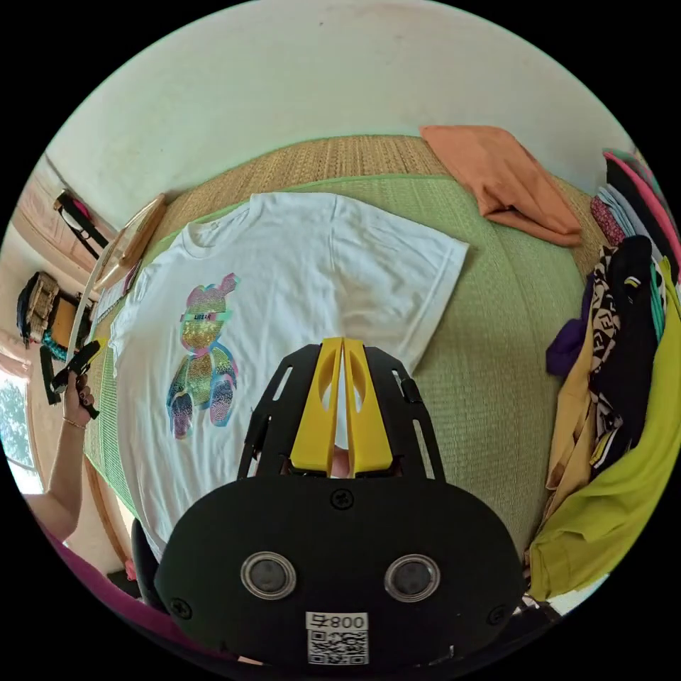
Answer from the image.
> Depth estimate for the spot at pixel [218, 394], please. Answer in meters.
0.218 m
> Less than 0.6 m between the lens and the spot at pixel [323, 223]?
yes
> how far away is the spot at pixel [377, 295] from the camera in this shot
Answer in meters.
0.224 m
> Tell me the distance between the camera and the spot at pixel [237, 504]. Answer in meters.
0.039 m
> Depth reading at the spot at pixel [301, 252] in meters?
0.257 m
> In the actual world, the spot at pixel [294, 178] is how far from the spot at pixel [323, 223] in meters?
0.189 m
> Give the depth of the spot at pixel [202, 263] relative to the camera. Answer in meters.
0.293 m
